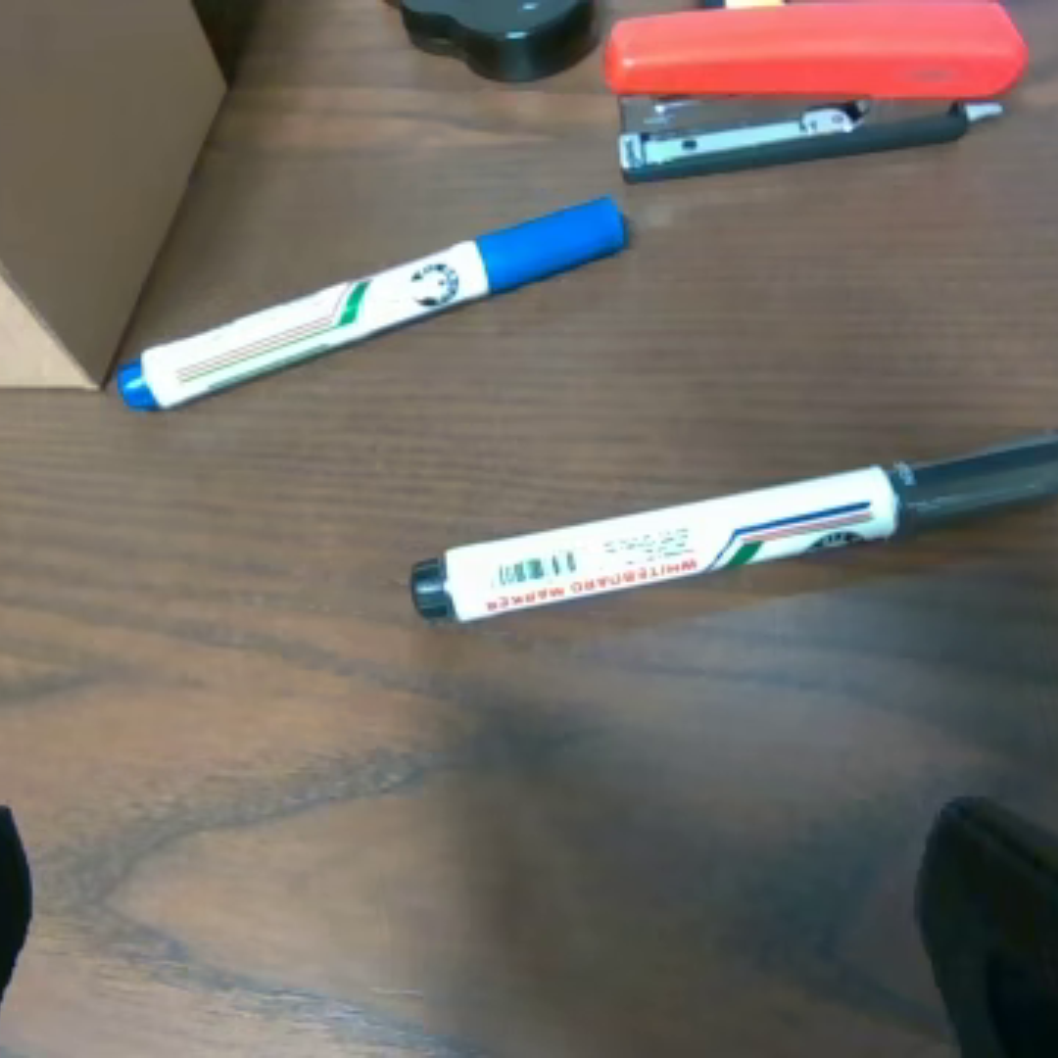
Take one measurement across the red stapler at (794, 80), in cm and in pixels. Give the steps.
Real span ≈ 9.9 cm
Edges: (621, 102), (1027, 51)
Apparent span = √((1027 − 621)² + (102 − 51)²) = 409 px
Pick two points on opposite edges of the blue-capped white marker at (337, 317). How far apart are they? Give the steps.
Real span ≈ 13.9 cm
Edges: (120, 391), (624, 220)
Apparent span = √((624 − 120)² + (391 − 220)²) = 532 px
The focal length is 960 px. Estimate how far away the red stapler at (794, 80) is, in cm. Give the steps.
Distance from the camera = focal length × real span / apparent span = 960 × 9.9 / 409 = 23.2 cm
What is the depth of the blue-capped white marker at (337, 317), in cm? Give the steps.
Distance from the camera = focal length × real span / apparent span = 960 × 13.9 / 532 = 25.1 cm
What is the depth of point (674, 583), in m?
0.21
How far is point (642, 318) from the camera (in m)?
0.25
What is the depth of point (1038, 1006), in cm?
7.7
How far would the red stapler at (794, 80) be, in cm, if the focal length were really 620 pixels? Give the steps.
Distance from the camera = focal length × real span / apparent span = 620 × 9.9 / 409 = 15.0 cm
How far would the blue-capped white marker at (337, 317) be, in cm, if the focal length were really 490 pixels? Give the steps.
Distance from the camera = focal length × real span / apparent span = 490 × 13.9 / 532 = 12.8 cm
